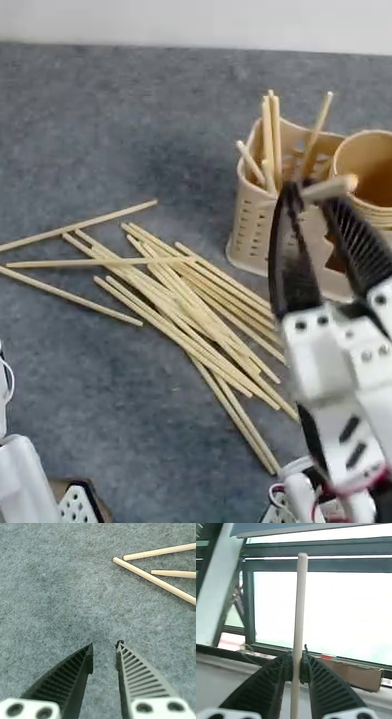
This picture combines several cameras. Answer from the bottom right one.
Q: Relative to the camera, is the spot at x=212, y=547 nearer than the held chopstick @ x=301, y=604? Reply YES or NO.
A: NO
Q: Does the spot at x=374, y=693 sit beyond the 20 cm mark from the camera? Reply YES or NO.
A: YES
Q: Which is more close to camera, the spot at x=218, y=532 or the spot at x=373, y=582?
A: The spot at x=373, y=582
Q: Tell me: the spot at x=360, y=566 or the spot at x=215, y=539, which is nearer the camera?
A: The spot at x=360, y=566
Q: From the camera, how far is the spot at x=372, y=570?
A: 61.4 cm
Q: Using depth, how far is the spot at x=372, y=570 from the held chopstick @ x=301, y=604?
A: 58.3 cm
